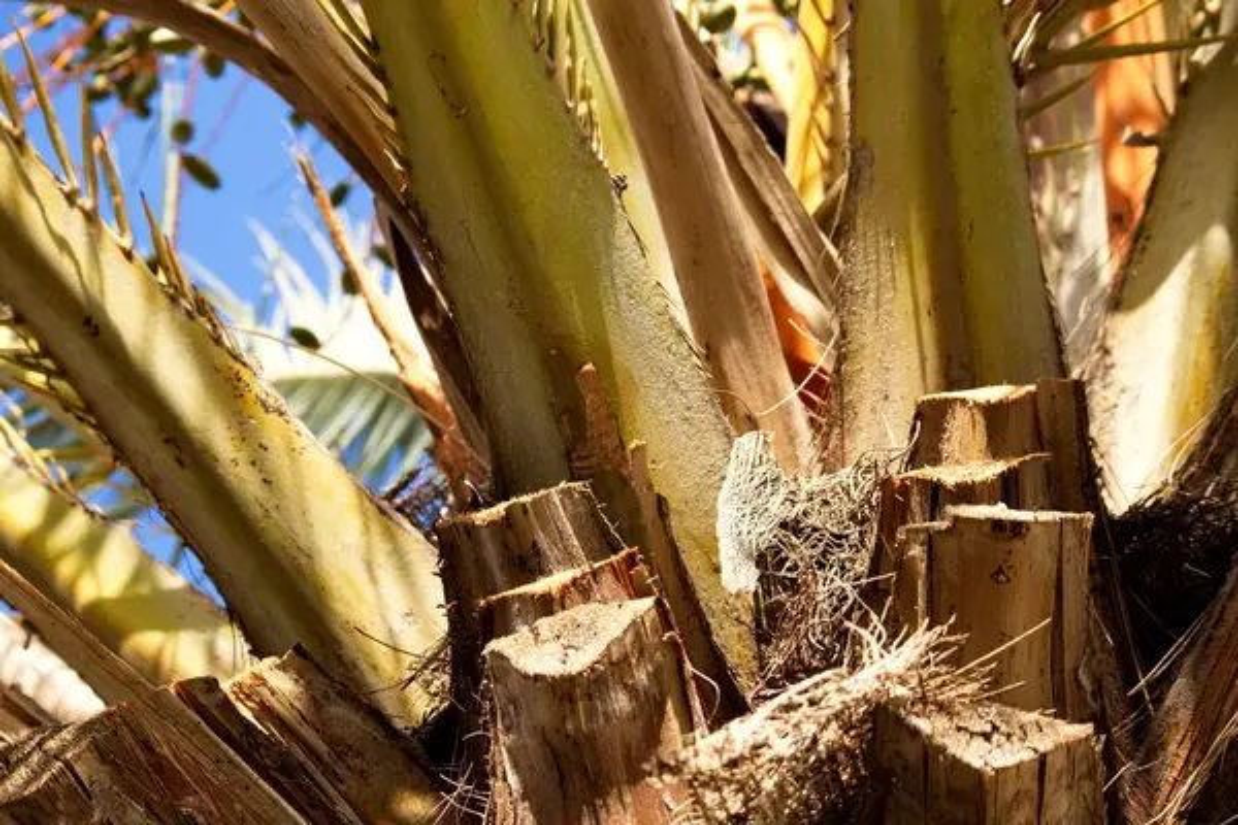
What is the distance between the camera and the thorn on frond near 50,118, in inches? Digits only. 62.2
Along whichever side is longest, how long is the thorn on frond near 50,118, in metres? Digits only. 0.120
